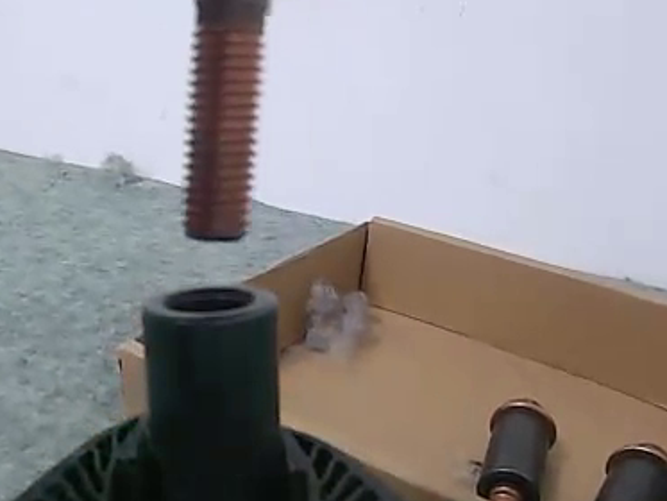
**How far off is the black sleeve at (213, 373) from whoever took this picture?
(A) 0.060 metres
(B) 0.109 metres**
(B)

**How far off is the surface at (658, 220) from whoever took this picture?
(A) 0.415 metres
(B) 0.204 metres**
(A)

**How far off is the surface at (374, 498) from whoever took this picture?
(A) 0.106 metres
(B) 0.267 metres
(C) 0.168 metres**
(A)

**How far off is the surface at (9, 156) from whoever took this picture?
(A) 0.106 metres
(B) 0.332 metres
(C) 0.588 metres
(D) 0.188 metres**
(C)

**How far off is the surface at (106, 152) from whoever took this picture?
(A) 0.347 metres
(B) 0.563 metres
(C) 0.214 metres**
(B)

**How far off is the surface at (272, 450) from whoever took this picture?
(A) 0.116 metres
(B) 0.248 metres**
(A)

